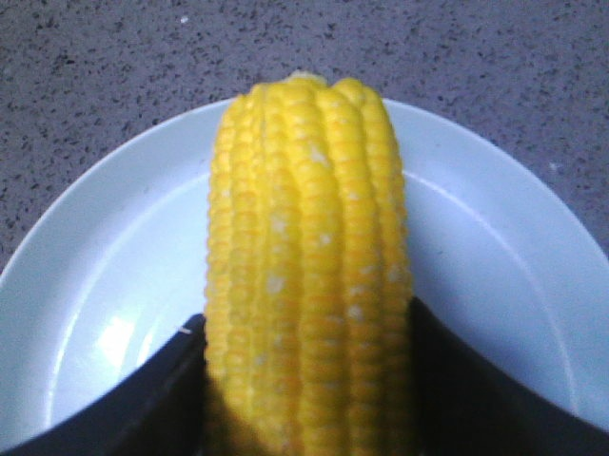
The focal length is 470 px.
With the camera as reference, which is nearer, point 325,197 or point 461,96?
point 325,197

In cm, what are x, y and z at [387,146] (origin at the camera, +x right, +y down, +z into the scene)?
(2.1, -1.7, 11.3)

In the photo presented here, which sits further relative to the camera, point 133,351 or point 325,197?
point 133,351

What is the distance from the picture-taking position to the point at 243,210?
101 millimetres

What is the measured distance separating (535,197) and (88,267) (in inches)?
5.44

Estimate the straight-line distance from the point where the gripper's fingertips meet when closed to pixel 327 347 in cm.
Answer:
2.8

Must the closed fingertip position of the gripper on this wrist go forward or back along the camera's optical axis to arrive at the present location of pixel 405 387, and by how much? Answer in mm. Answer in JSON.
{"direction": "back", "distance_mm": 20}

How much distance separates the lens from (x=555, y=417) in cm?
6.9

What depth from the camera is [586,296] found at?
0.132 meters

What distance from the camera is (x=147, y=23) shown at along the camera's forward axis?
0.619ft

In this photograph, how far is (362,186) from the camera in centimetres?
10.3

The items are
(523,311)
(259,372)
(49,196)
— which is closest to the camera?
(259,372)

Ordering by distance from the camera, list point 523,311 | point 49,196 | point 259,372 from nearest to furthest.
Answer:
point 259,372, point 523,311, point 49,196

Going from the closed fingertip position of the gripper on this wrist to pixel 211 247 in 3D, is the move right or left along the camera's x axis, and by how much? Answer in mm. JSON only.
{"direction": "left", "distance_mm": 23}

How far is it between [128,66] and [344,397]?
5.98 inches

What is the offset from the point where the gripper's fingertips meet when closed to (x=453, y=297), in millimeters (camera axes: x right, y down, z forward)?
(44, -7, 29)

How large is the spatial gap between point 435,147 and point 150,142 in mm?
90

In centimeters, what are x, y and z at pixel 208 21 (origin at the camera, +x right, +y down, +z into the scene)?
(-3.7, -7.8, 18.8)

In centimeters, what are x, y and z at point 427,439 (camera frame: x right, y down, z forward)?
(2.5, 4.5, 9.5)

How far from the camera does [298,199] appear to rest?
0.322 ft

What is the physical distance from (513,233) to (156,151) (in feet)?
0.375

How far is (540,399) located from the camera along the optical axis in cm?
7.5

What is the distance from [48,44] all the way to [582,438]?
0.691 feet

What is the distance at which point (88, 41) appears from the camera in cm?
18.7

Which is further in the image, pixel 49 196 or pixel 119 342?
pixel 49 196

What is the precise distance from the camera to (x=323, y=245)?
0.313ft
